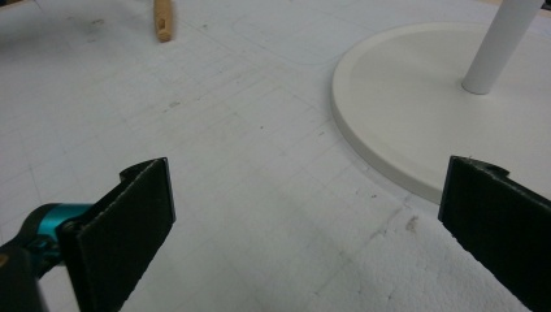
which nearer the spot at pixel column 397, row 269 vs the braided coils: can't see any braided coils
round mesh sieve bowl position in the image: no round mesh sieve bowl in this image
